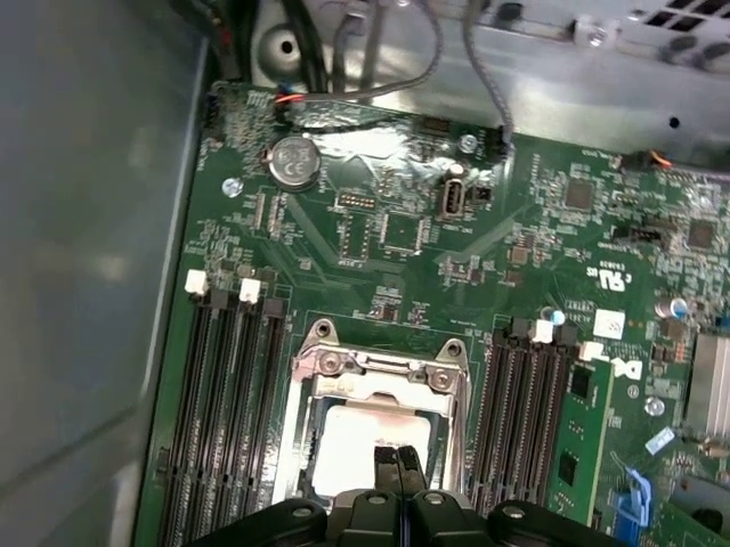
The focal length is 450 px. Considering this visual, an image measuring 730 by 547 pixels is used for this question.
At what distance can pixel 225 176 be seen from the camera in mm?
186

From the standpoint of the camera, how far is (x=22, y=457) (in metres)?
0.108

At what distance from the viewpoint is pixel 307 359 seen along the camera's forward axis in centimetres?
18.5

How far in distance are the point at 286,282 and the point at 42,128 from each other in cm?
10.3

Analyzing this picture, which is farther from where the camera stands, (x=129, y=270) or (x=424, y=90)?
(x=424, y=90)

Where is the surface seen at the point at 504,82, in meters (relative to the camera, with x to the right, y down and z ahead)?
(0.065, -0.091, 0.206)

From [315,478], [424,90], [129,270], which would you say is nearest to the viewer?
[129,270]

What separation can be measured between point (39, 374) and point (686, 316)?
0.238m

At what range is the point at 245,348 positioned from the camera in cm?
18.3

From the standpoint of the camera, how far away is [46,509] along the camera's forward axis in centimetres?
12.3

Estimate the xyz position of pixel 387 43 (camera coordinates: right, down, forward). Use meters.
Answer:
(0.011, -0.107, 0.204)

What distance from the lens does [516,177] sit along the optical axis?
193 mm

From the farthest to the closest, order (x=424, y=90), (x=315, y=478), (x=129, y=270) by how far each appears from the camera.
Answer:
(x=424, y=90) → (x=315, y=478) → (x=129, y=270)

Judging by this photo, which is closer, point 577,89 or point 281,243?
point 281,243

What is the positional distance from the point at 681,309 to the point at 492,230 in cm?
8.6

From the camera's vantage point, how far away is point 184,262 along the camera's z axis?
0.605 feet

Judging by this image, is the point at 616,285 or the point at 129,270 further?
the point at 616,285

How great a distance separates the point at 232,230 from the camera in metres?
0.186

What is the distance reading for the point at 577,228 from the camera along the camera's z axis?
0.194 metres

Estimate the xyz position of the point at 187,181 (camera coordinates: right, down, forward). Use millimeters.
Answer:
(-72, -40, 184)

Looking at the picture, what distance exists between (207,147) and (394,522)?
0.510 ft

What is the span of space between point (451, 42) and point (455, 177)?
0.072m

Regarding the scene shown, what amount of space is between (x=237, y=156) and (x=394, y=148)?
2.55 inches
